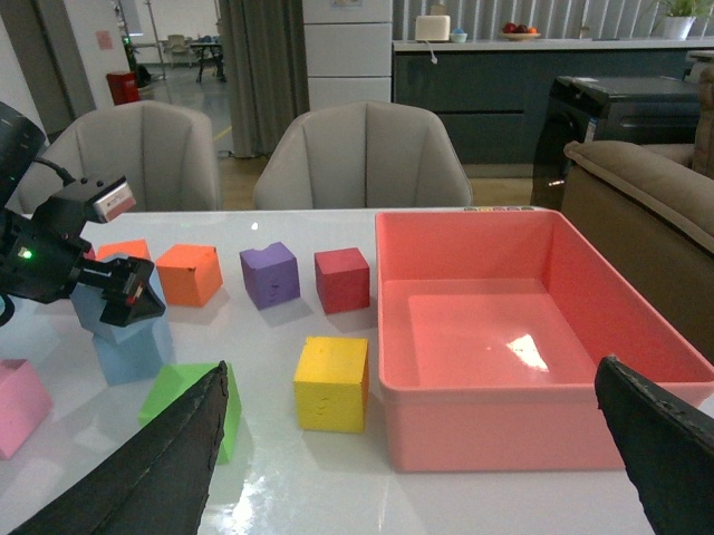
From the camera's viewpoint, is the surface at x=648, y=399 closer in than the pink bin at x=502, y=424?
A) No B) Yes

B) Yes

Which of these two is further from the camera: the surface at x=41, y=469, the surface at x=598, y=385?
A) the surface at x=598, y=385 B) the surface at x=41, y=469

B) the surface at x=41, y=469

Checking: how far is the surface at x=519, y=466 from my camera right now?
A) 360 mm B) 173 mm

A) 360 mm

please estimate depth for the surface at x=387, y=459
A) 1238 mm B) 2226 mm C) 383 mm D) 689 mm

C) 383 mm

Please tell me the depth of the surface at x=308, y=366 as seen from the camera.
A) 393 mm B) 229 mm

A) 393 mm

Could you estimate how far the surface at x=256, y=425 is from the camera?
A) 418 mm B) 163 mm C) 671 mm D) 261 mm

A) 418 mm

